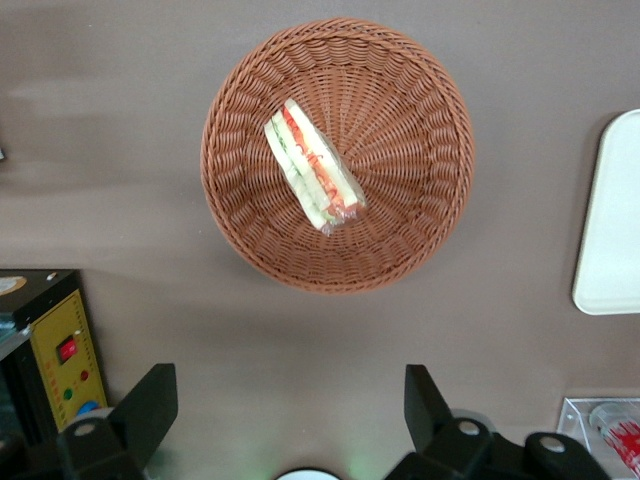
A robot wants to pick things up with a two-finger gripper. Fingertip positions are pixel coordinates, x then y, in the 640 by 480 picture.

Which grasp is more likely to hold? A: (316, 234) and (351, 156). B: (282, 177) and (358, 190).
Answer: A

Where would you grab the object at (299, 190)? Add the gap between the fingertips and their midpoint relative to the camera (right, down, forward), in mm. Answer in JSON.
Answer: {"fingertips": [[287, 208], [352, 155]], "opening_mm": 82, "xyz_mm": [-3, -61, 377]}

